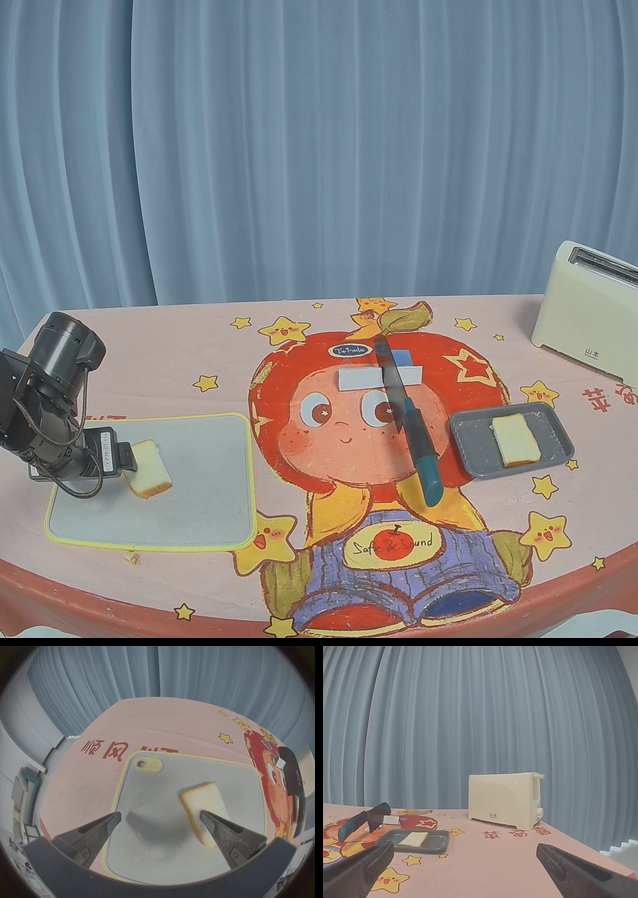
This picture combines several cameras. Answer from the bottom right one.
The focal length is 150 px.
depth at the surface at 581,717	134 centimetres
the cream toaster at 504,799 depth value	44 centimetres
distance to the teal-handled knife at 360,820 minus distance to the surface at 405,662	-89 centimetres
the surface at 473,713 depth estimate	123 centimetres
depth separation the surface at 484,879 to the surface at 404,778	96 centimetres
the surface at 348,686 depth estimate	110 centimetres
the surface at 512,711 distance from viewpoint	128 centimetres
